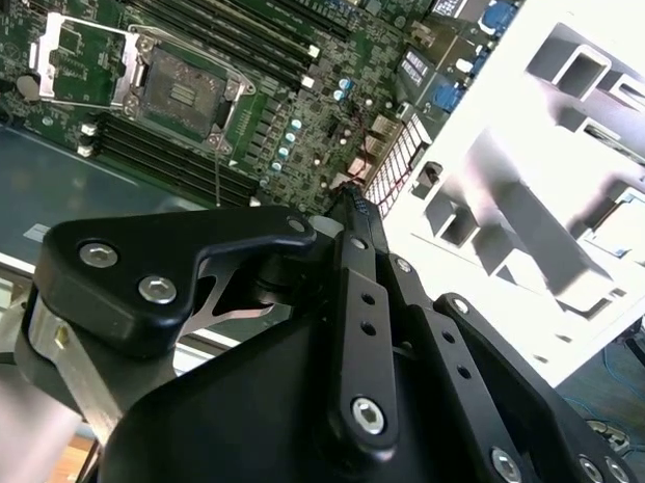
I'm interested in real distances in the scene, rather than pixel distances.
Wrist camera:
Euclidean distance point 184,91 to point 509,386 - 31.7cm
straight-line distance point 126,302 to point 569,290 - 27.4cm
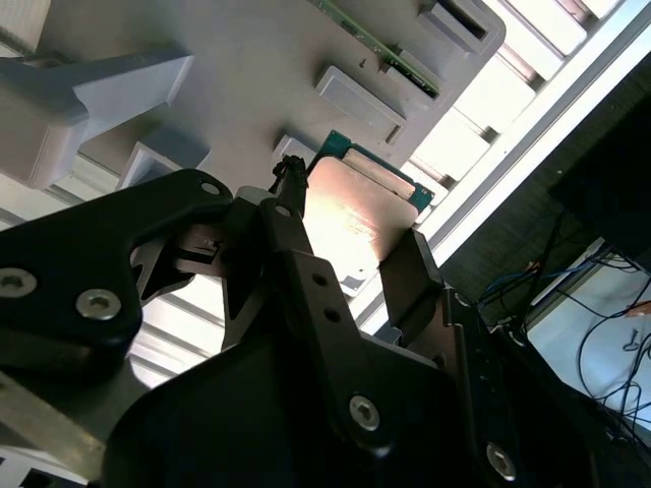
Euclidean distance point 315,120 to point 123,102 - 11.1cm
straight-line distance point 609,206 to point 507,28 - 92.3cm
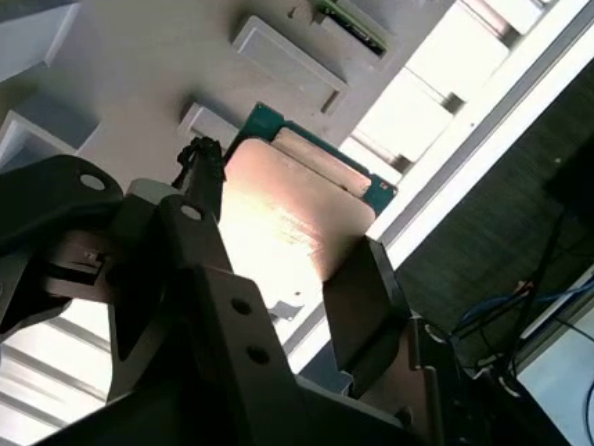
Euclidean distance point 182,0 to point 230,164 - 14.7cm
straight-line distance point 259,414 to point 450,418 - 3.8cm
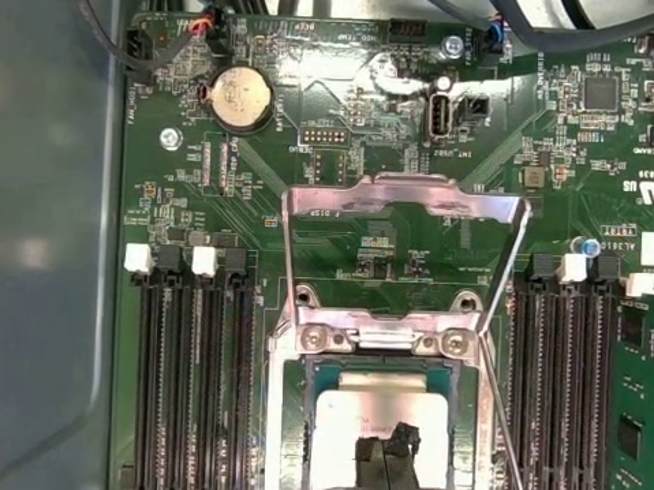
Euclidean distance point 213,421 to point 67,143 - 9.8cm
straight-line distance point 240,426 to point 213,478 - 2.0cm
